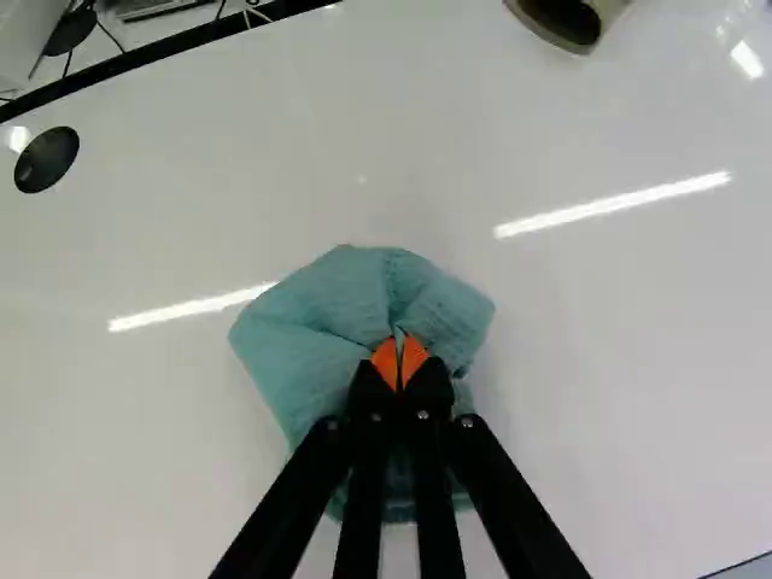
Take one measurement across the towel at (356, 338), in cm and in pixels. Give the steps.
Real size: about 16.3 cm
Endpoints: (241, 362), (493, 310)
Size in the image = sqrt((493 - 241)^2 + (362 - 310)^2) = 257 px
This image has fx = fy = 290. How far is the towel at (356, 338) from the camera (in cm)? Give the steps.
Depth = focal length * real size / size in the image = 290 * 16.3 / 257 = 18.4 cm
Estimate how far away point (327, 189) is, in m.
0.253
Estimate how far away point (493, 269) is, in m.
0.220
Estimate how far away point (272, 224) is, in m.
0.250
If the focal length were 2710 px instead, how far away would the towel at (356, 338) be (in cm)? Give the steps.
Depth = focal length * real size / size in the image = 2710 * 16.3 / 257 = 171.9 cm
